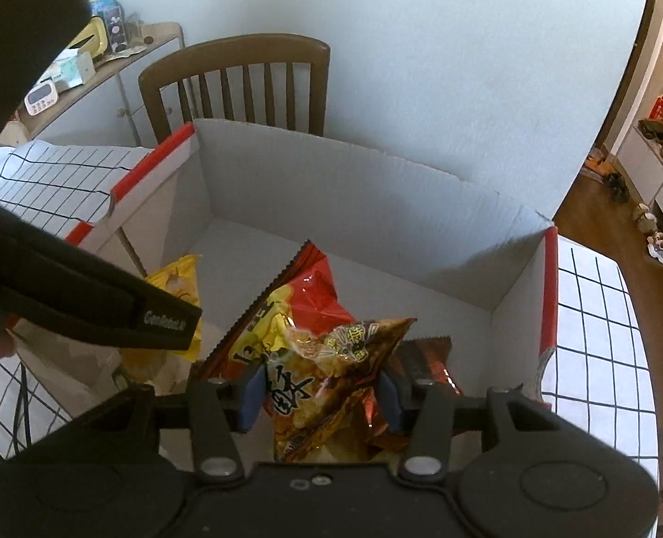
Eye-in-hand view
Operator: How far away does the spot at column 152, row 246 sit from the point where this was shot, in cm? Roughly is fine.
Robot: Seen from the camera, the spot at column 152, row 246 lies at a depth of 25 centimeters.
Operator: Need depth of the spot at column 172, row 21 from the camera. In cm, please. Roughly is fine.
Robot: From the lens, the spot at column 172, row 21 is about 78 centimeters away.
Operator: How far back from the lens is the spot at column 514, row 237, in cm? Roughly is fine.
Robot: The depth of the spot at column 514, row 237 is 21 centimeters.
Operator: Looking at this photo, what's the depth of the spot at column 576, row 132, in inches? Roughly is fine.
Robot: The estimated depth of the spot at column 576, row 132 from the camera is 31 inches.
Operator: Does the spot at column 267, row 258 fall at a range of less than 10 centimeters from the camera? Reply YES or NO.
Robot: NO
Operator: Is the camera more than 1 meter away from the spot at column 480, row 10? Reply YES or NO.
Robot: NO
